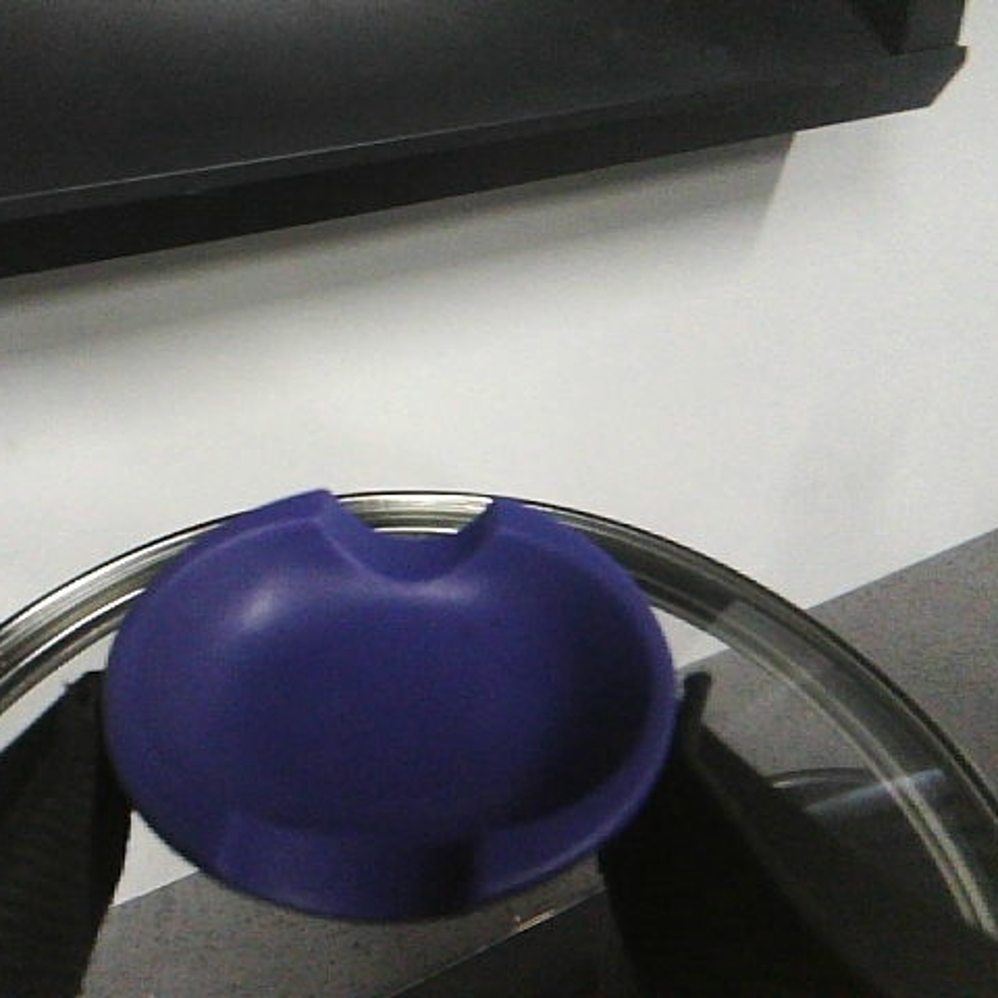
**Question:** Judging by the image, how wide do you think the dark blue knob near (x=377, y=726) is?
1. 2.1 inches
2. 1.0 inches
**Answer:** 1

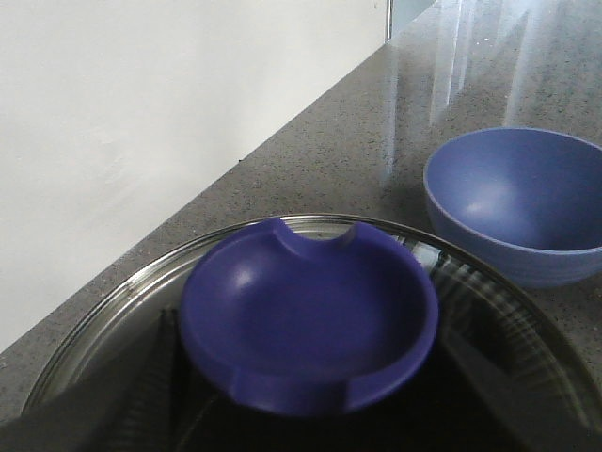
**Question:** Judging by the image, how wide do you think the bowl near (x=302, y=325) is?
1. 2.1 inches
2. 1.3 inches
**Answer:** 1

